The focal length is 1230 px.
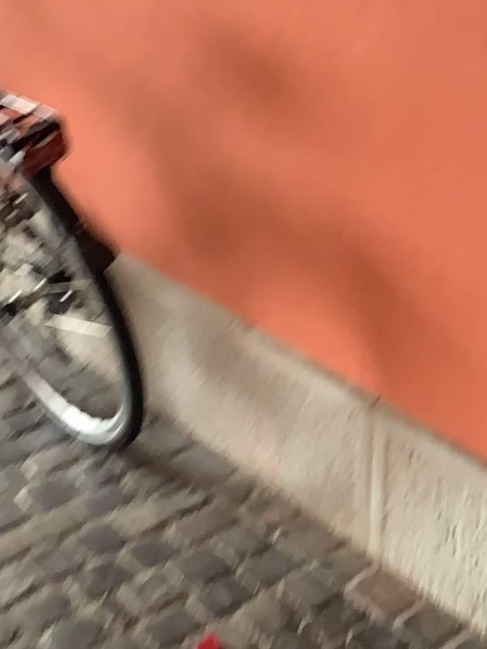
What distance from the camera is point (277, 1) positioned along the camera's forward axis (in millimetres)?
1951

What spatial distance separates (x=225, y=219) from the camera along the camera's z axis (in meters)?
2.26

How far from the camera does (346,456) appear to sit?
2170mm

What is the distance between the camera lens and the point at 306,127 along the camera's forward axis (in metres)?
2.00

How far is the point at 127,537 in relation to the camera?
2338 millimetres

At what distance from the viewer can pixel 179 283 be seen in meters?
2.44

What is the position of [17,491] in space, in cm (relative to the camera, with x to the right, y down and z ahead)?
(-45, 34, 247)

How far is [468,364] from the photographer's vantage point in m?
1.88

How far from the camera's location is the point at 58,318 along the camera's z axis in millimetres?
2369

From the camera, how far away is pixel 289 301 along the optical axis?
7.16ft
